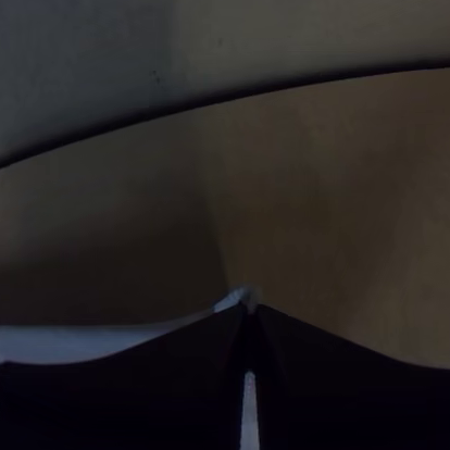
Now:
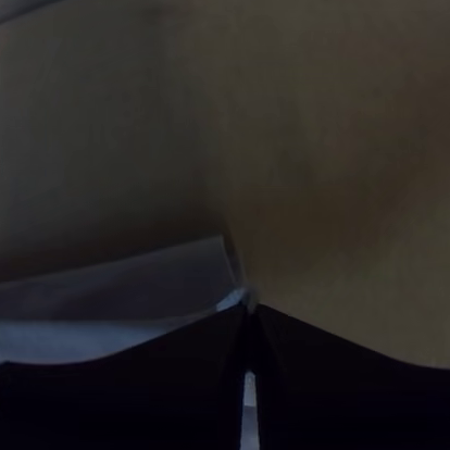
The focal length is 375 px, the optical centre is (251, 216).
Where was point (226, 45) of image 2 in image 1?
[247, 245]
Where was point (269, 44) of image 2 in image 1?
[300, 241]
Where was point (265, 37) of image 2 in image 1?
[295, 231]
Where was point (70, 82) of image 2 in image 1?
[62, 287]
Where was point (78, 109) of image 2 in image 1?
[79, 327]
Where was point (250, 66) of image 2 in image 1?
[279, 278]
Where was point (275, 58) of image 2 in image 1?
[308, 262]
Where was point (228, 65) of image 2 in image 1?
[252, 277]
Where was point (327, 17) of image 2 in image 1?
[370, 190]
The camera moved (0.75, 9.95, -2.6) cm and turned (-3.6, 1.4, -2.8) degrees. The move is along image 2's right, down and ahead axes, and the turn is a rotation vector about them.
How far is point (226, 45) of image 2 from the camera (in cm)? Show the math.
In image 1: (247, 245)
Lens distortion: too large to triangulate
Depth: about 19.6 cm
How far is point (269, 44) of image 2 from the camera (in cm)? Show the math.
In image 1: (300, 241)
Lens distortion: too large to triangulate
Depth: about 19.6 cm
